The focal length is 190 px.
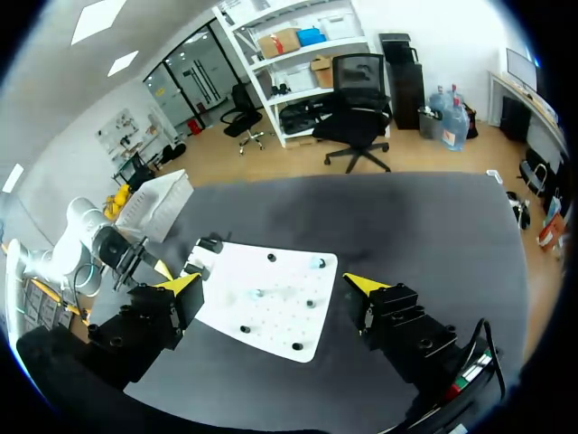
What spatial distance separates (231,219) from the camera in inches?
16.49

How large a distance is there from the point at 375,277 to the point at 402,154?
5.158ft

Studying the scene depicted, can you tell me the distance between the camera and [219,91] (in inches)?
135.15

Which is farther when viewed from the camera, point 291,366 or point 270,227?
point 270,227

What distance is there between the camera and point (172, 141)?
416.6 centimetres

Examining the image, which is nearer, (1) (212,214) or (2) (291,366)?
(2) (291,366)

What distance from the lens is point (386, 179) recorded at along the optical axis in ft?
1.056

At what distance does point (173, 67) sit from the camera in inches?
116.01

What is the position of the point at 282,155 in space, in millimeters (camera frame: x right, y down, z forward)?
(42, -595, 1992)

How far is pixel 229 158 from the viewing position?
241.8 cm

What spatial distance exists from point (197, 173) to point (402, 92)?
2.738 metres

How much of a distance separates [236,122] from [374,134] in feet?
5.412

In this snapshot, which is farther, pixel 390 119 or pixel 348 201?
pixel 390 119

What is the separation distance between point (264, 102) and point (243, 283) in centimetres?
186.2

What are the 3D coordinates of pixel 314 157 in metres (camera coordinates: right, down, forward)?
(0.347, -0.503, 1.755)

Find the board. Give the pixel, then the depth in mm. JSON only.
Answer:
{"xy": [271, 312], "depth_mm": 242}

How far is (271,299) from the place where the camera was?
25.6cm

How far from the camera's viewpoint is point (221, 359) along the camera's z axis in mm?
215
